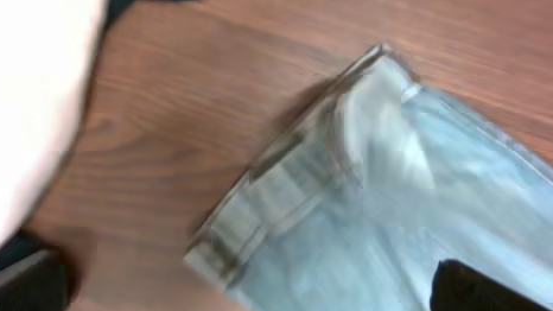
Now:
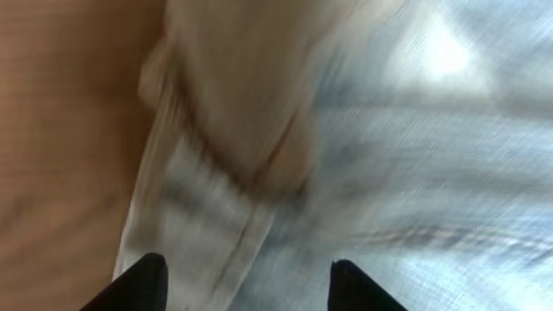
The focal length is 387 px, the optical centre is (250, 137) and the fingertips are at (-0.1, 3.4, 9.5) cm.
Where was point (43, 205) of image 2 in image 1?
[203, 155]
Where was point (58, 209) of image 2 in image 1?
[210, 160]
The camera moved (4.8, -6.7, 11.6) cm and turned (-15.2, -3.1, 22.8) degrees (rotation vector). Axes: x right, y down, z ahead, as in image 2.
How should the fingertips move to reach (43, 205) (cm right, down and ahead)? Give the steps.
Same point in image 1: (203, 155)
Lens distortion: small
With the camera's turn undone = (203, 155) rotated by (15.2, 3.1, -22.8) degrees = (213, 67)
Disparity in x = 213 - 43 = 170 px
Pixels from centre = 213 - 250 = -37 px
Depth = (focal length * move right - pixels from centre * move ahead) / disparity = (387 * 4.8 - (-37) * 11.6) / 170 = (1857.6 - (-429.2)) / 170 = 2286.8 / 170 = 13.5 cm
Right of the camera = (x - centre x) * depth / focal length = (43 - 250) * 13.5 / 387 = -7.2 cm
Down from the camera = (y - centre y) * depth / focal length = (205 - 137) * 13.5 / 387 = 2.4 cm
From the fingertips = (right, down, depth) - fingertips = (-7.2, 2.4, 13.5) - (-0.1, 3.4, 9.5) = (-7.1, -1.0, 4.0) cm
Between the fingers? no
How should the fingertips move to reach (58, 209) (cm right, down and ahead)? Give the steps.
Same point in image 1: (210, 160)
Lens distortion: small
With the camera's turn undone = (210, 160) rotated by (15.2, 3.1, -22.8) degrees = (222, 69)
Disparity in x = 222 - 58 = 164 px
Pixels from centre = 222 - 250 = -28 px
Depth = (focal length * move right - pixels from centre * move ahead) / disparity = (387 * 4.8 - (-28) * 11.6) / 164 = (1857.6 - (-324.8)) / 164 = 2182.4 / 164 = 13.3 cm
Right of the camera = (x - centre x) * depth / focal length = (58 - 250) * 13.3 / 387 = -6.6 cm
Down from the camera = (y - centre y) * depth / focal length = (209 - 137) * 13.3 / 387 = 2.5 cm
From the fingertips = (right, down, depth) - fingertips = (-6.6, 2.5, 13.3) - (-0.1, 3.4, 9.5) = (-6.5, -0.9, 3.8) cm
Between the fingers? no
